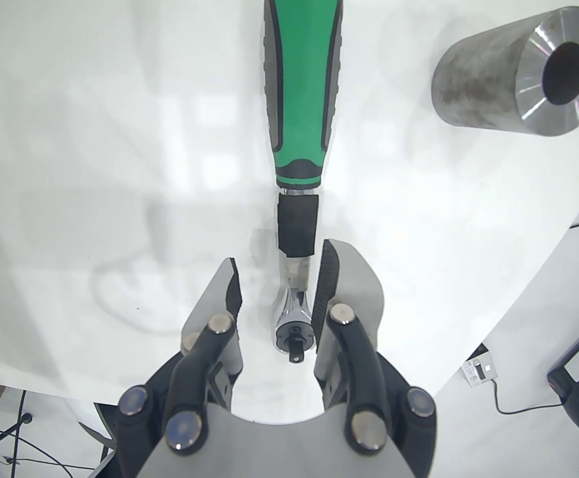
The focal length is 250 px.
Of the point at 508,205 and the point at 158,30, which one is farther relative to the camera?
the point at 508,205

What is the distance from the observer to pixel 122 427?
0.057 metres

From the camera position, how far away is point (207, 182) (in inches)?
5.29

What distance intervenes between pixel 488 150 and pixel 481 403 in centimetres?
177.8

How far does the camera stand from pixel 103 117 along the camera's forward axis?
118mm

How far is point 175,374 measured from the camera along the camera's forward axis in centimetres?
6.6

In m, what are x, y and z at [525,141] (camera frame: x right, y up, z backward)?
(0.128, 0.053, -0.128)

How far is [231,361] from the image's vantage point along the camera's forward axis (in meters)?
0.082

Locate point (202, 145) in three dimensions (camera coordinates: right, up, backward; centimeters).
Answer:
(-4.5, 4.6, -12.6)

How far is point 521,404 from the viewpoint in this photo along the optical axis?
1307 mm

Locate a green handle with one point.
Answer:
[303,80]

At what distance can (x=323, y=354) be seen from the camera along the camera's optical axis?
0.281 feet

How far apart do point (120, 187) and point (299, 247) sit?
103mm

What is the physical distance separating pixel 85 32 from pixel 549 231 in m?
0.279

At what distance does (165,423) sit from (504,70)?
0.464ft

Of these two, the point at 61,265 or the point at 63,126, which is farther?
the point at 61,265

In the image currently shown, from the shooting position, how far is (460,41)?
10.5 cm
